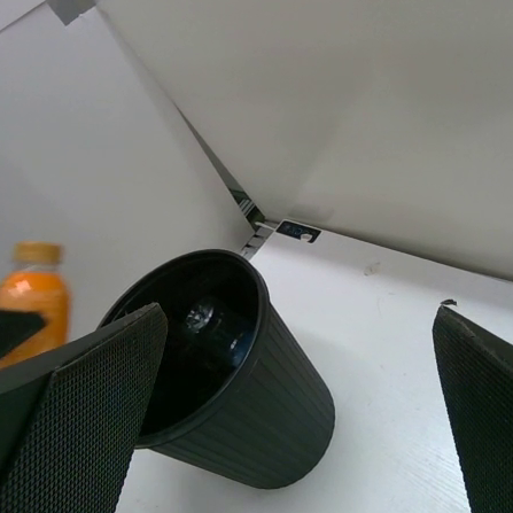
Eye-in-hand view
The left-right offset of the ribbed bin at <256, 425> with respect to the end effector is 5.9 cm to the left.
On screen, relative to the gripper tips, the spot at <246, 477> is lower.
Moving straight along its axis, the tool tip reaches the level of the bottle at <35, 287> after 13.5 cm.
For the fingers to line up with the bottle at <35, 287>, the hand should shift 22.7 cm to the left.
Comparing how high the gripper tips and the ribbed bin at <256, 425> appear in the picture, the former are higher.
